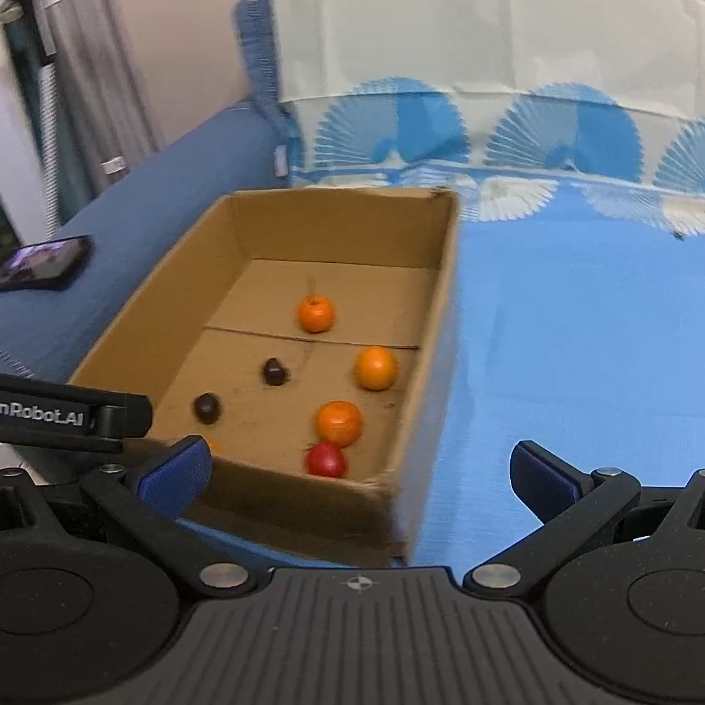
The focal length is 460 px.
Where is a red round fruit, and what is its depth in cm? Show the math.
Position in the image: (326, 461)
Endpoints: (306, 456), (346, 461)
Span in the image = sqrt((346 - 306)**2 + (461 - 456)**2) = 40 px
Actual span ~ 3.1 cm
Distance from the camera = focal length * actual span / span in the image = 460 * 3.1 / 40 = 35.6 cm
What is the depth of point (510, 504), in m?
0.340
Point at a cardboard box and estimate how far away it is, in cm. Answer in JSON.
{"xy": [216, 310], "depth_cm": 53.2}
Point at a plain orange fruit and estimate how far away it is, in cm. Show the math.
Position in the image: (377, 368)
Endpoints: (354, 368), (398, 368)
Span in the image = 398 - 354 = 44 px
Actual span ~ 3.9 cm
Distance from the camera = focal length * actual span / span in the image = 460 * 3.9 / 44 = 40.8 cm
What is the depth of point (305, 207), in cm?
52.3
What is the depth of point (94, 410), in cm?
14.0
